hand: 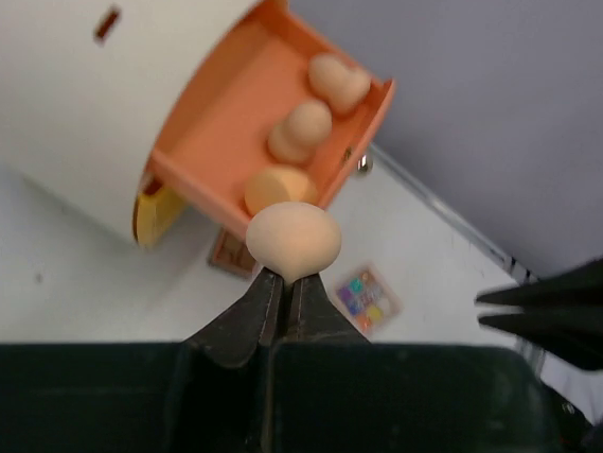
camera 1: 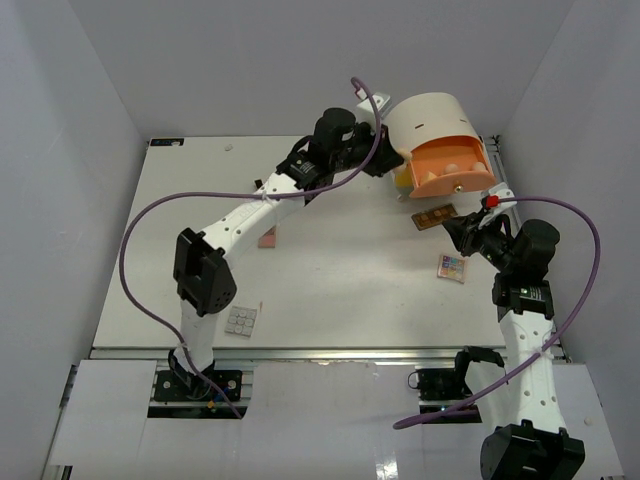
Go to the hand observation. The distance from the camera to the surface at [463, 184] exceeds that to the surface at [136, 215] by 332 mm.
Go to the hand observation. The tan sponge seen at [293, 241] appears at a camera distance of 132 mm.
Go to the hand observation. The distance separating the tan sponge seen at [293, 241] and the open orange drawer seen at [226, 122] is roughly 210 mm.
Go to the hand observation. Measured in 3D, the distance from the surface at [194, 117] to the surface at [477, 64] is 367 mm.
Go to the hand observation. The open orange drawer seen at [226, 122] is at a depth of 317 mm.
